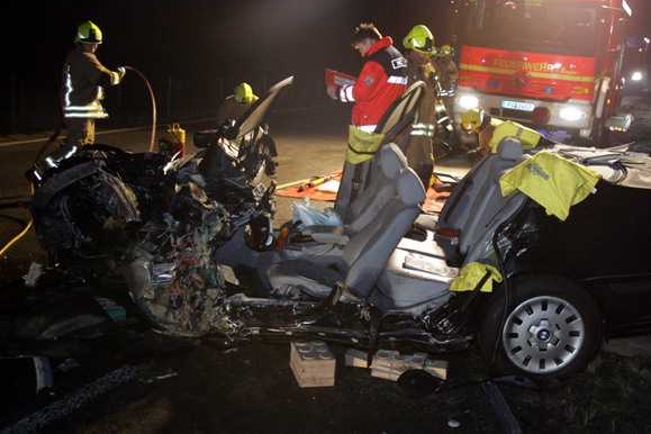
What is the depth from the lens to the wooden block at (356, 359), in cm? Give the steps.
Edges: (344, 358), (368, 358)
Real span across the line of sight ≈ 14.2 cm
Apparent span = 368 - 344 = 24 px
Focal length ≈ 670 px
Distance from the camera = focal length * real span / apparent span = 670 * 14.2 / 24 = 396.4 cm
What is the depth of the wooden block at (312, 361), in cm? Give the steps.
Edges: (289, 363), (336, 363)
Real span across the line of sight ≈ 26.8 cm
Apparent span = 336 - 289 = 47 px
Distance from the camera = focal length * real span / apparent span = 670 * 26.8 / 47 = 382.0 cm
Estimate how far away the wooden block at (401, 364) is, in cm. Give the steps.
Edges: (371, 363), (423, 369)
Real span across the line of sight ≈ 30.9 cm
Apparent span = sqrt((423 - 371)^2 + (369 - 363)^2) = 52 px
Distance from the camera = focal length * real span / apparent span = 670 * 30.9 / 52 = 398.1 cm
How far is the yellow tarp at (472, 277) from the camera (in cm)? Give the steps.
Edges: (453, 280), (502, 281)
Real span across the line of sight ≈ 28.0 cm
Apparent span = sqrt((502 - 453)^2 + (281 - 280)^2) = 49 px
Distance from the camera = focal length * real span / apparent span = 670 * 28.0 / 49 = 382.9 cm
